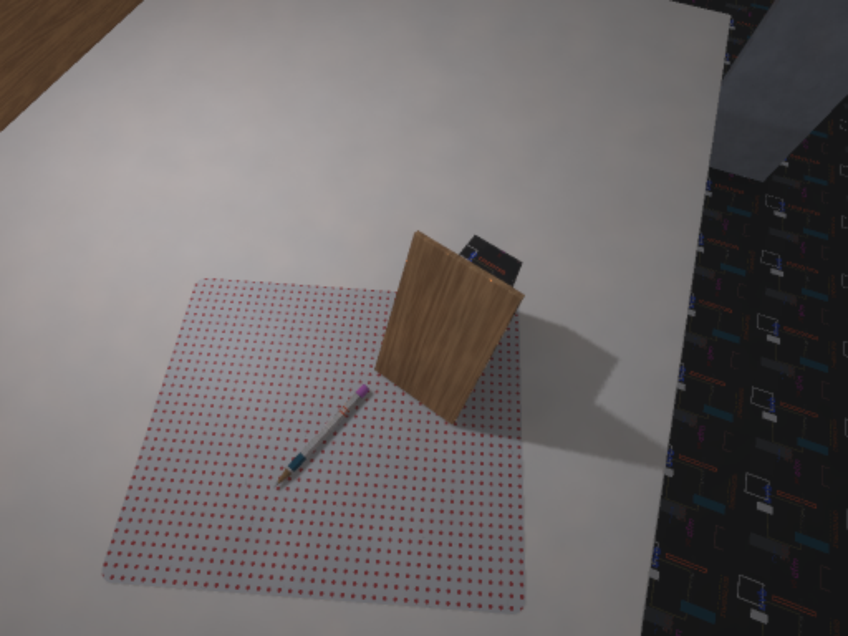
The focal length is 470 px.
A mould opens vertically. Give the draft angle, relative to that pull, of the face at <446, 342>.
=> 23°
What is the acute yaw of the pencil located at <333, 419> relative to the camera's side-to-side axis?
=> 50°
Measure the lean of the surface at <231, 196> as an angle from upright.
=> 90°
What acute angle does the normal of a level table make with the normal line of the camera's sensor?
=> 26°
